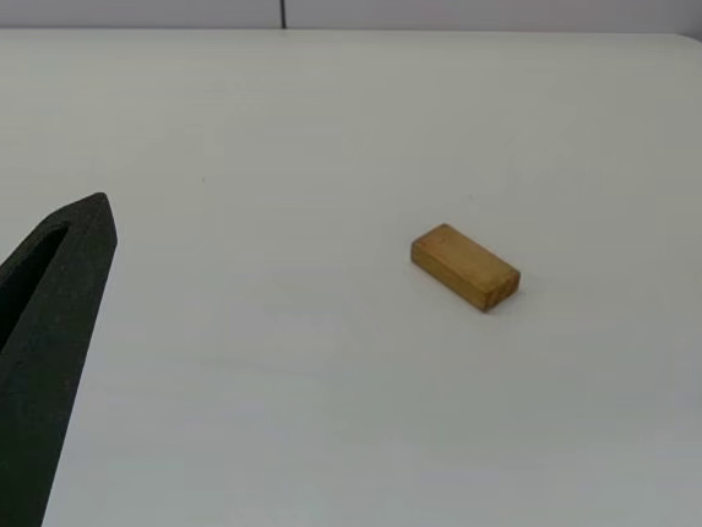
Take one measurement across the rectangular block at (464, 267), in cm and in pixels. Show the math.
Real size ≈ 6.2 cm
Edge pixels: (420, 237), (508, 297)
Apparent size = √((508 - 420)² + (297 - 237)²) = 107 px
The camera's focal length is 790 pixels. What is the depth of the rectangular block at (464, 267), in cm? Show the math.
Depth = focal length × real size / apparent size = 790 × 6.2 / 107 = 45.8 cm
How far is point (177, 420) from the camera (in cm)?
37.3
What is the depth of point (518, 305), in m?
0.432
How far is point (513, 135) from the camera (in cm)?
56.6
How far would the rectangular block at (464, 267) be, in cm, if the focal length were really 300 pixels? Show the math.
Depth = focal length × real size / apparent size = 300 × 6.2 / 107 = 17.4 cm
